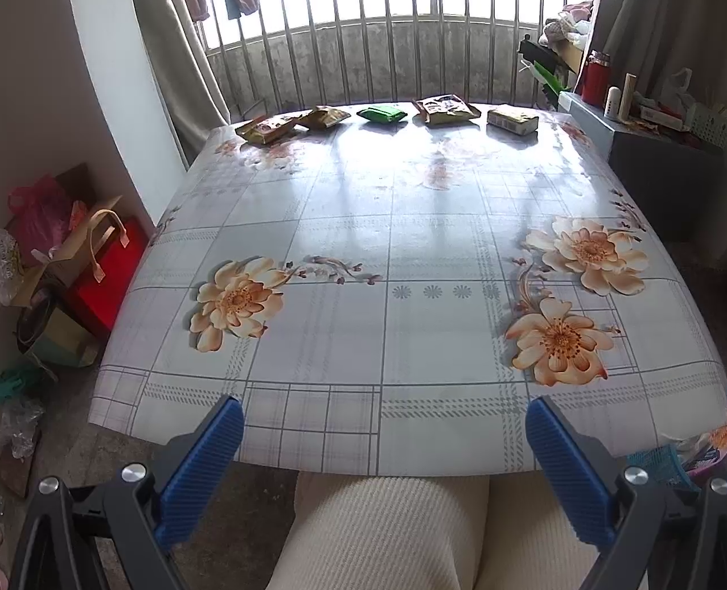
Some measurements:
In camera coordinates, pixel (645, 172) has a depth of 75.3 cm.
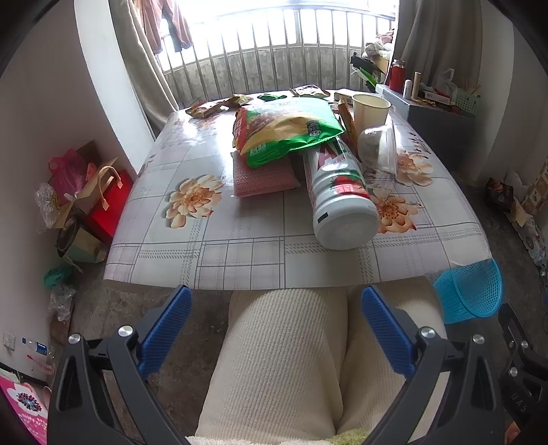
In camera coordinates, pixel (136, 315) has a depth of 68.4 cm.
